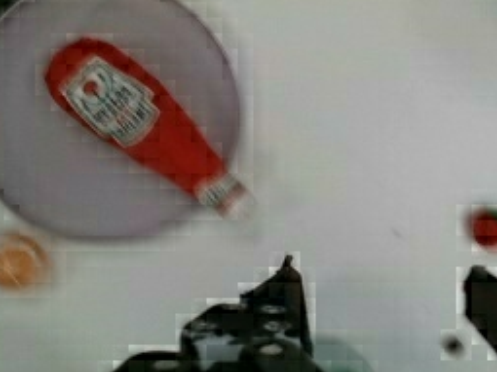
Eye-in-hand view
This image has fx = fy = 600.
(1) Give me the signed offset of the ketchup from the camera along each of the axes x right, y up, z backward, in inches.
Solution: [-4.6, 2.0, -21.3]
